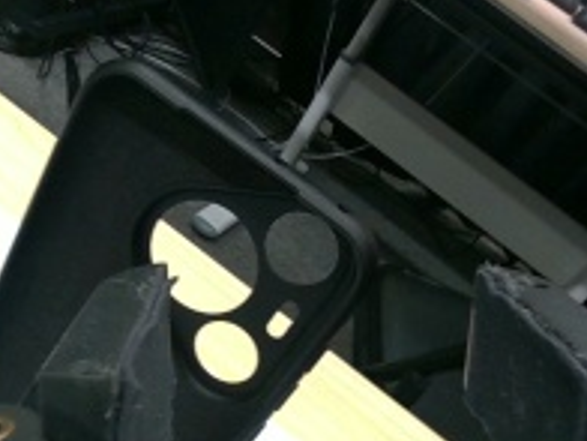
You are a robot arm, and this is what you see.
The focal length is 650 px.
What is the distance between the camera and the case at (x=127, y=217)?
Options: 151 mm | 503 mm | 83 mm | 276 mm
151 mm
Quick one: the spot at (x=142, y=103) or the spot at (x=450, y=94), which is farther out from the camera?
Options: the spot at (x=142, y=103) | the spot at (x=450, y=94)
the spot at (x=450, y=94)
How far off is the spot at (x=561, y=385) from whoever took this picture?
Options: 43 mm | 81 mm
81 mm
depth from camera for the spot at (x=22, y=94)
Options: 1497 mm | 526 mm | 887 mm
1497 mm
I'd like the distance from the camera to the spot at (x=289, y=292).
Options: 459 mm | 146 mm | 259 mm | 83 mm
146 mm
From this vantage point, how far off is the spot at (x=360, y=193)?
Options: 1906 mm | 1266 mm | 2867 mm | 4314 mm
1906 mm
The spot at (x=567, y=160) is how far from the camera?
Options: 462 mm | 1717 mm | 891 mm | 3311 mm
1717 mm
